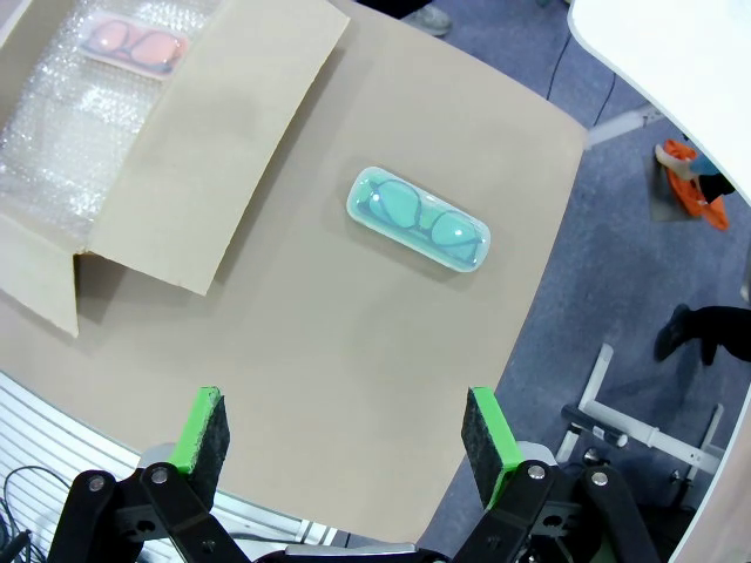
To remove the box near [207, 141] from the shot by discarding one half, left or right, which half goes? -> left
Which side edge, left or right, would the box near [207, 141] leave the frame through if it took the shortest horizontal path out? -> left
